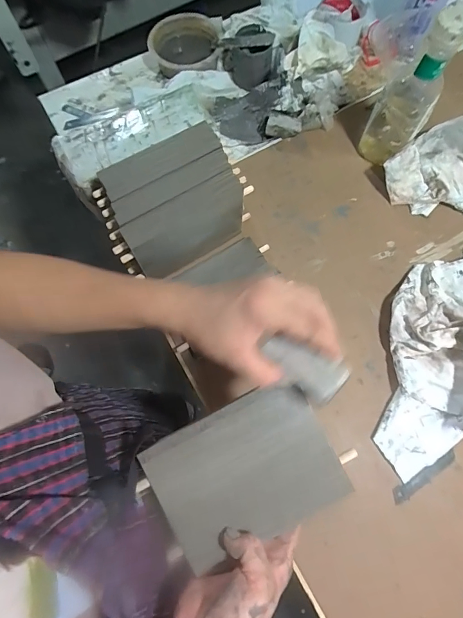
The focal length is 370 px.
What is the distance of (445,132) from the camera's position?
0.553 meters

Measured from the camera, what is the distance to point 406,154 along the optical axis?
20.52 inches

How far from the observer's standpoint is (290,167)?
58.0cm

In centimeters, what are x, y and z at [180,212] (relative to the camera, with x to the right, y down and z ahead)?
(-5.9, -11.1, 42.5)

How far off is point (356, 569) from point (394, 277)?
0.373m

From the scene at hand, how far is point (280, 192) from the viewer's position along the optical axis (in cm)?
57.0

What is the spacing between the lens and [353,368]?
492 millimetres

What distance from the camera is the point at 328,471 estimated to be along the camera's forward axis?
0.318 m

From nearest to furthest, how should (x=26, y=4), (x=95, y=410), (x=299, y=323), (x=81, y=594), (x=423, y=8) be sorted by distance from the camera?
1. (x=81, y=594)
2. (x=299, y=323)
3. (x=95, y=410)
4. (x=423, y=8)
5. (x=26, y=4)

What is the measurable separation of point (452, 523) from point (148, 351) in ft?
3.773

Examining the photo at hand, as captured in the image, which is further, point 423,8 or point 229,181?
point 423,8

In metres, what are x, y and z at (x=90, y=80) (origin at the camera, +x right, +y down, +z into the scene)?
(-0.252, -0.410, 0.663)

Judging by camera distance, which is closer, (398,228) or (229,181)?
(229,181)

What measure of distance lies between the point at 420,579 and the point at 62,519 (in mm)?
430

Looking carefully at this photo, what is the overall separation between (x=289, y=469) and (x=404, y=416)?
0.723 ft

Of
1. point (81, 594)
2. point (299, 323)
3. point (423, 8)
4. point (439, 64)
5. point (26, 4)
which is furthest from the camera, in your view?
point (26, 4)

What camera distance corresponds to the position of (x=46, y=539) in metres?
0.206

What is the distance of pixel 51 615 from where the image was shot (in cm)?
19.4

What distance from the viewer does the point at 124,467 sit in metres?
0.334

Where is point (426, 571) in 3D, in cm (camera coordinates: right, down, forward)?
(22.9, 30.7, 43.3)

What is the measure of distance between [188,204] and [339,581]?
0.472 meters

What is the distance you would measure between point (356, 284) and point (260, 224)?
0.165m

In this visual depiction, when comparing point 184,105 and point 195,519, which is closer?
point 195,519
